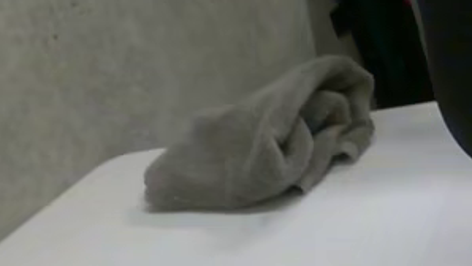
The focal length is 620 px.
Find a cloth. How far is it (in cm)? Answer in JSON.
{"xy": [263, 146], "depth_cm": 55.4}
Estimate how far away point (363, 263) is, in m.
0.448
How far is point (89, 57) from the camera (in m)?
0.999
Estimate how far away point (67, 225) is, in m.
0.760
